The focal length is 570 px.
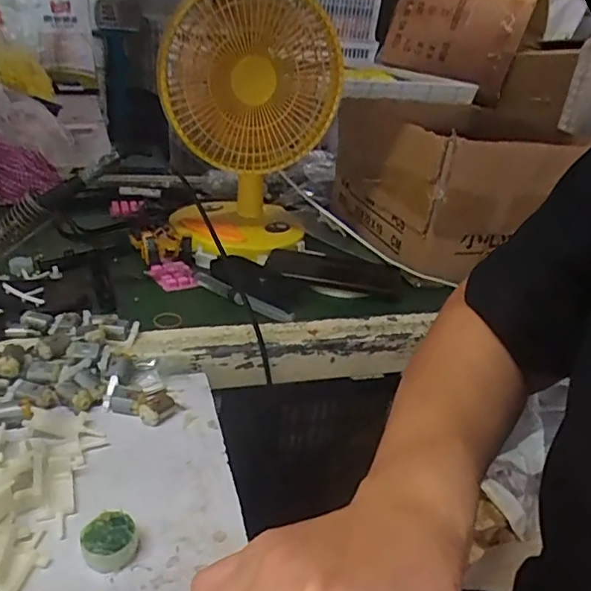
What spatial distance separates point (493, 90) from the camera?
5.388 ft

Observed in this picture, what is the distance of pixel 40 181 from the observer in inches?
34.94

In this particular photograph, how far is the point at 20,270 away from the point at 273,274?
11.62 inches

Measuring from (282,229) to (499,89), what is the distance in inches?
44.42

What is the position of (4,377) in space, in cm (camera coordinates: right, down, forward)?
(-24.0, 6.8, 45.9)

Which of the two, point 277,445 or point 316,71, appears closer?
point 316,71

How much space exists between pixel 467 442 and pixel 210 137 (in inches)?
20.55

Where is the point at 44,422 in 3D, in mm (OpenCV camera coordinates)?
(-192, 98, 425)

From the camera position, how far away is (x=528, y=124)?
5.372ft

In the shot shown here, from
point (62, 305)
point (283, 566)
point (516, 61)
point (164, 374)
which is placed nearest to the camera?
point (283, 566)

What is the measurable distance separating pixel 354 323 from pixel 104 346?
0.830 ft

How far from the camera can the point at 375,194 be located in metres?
0.783

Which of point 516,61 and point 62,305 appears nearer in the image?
point 62,305

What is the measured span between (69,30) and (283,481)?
1.641 metres

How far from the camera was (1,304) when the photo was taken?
1.877 ft

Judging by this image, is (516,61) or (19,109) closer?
(19,109)

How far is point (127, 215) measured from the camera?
2.776ft

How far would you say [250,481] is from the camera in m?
0.992

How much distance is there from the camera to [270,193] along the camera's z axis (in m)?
0.965

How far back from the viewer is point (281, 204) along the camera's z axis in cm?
90.7

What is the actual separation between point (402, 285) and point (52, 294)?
16.05 inches

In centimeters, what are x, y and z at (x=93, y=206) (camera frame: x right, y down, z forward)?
(-31.2, -13.6, 87.2)

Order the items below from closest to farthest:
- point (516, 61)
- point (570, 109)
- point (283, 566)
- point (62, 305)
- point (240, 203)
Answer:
point (283, 566) < point (62, 305) < point (240, 203) < point (570, 109) < point (516, 61)
